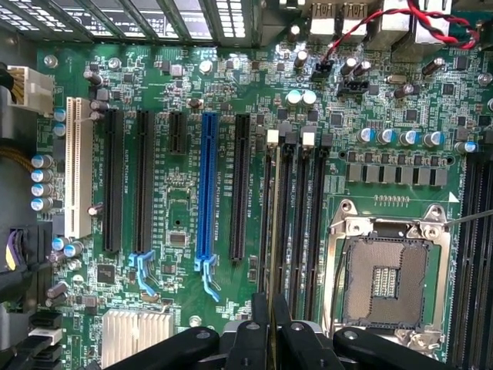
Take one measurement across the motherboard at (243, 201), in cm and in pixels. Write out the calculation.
Actual span ≈ 27.3 cm
Opposite edges: (33, 206), (463, 197)
Apparent span = √((463 − 33)² + (206 − 197)²) = 430 px
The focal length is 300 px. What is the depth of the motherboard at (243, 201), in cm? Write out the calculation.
Depth = focal length × actual span ÷ apparent span = 300 × 27.3 ÷ 430 = 19.0 cm
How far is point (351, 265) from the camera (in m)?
0.19
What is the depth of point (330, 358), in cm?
8.7
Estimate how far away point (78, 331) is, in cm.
20.5
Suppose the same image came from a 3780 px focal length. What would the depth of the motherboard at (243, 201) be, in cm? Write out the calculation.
Depth = focal length × actual span ÷ apparent span = 3780 × 27.3 ÷ 430 = 240.0 cm
